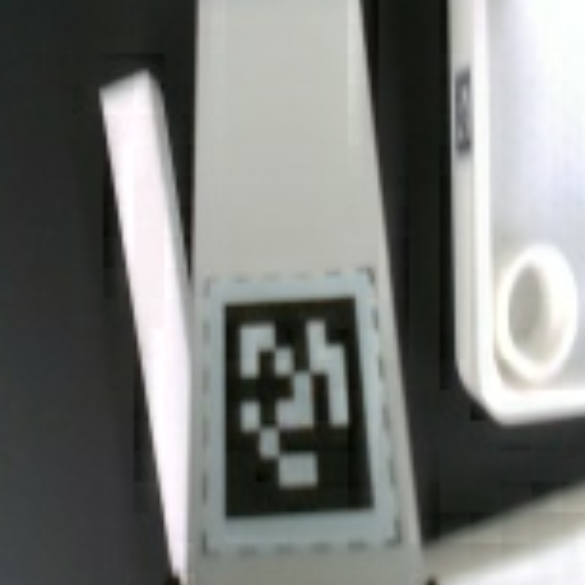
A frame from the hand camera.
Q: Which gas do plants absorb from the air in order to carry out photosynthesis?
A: Carbon dioxide
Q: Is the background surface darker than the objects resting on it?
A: Yes, the background surface is darker than the objects.
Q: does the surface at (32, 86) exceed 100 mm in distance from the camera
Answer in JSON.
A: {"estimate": true}
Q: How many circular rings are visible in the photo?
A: One ring
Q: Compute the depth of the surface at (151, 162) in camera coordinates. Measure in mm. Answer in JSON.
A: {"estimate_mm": 255}
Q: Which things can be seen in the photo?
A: A pale tapered piece with a patterned marker, a narrow white bar, and a white panel with a round corner fitting
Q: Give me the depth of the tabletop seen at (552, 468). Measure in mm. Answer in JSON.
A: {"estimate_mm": 292}
